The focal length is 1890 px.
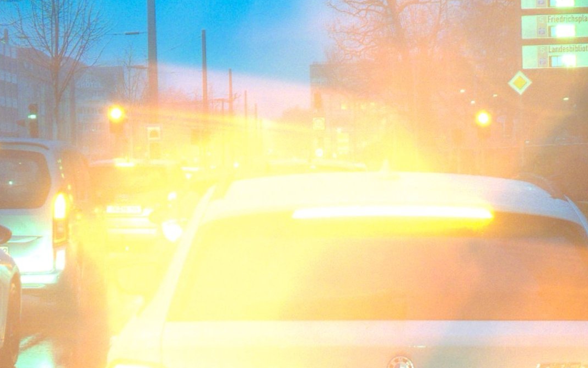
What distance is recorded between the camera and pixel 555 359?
4.96 meters

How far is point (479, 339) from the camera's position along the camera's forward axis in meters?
4.98

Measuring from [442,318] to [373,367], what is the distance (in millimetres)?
230

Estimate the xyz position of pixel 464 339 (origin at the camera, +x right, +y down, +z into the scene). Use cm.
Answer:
(45, 41, 498)

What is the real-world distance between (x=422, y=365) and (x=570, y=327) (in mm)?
418

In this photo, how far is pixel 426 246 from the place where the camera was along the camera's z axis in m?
5.03

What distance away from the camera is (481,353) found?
4982 millimetres

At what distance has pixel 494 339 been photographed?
499cm

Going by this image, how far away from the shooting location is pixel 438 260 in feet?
16.4

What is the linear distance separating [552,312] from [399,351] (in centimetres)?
42

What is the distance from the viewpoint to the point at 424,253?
16.4 feet

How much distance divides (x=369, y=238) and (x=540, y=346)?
0.54 m

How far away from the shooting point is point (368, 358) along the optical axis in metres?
4.99

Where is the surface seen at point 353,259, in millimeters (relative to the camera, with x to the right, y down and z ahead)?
(158, 197, 5004)

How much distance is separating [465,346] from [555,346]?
0.24 meters

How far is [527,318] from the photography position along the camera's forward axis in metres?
4.99

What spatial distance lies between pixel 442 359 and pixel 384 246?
1.10 ft

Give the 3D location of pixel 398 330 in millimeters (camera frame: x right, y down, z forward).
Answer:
(277, 385, 5006)
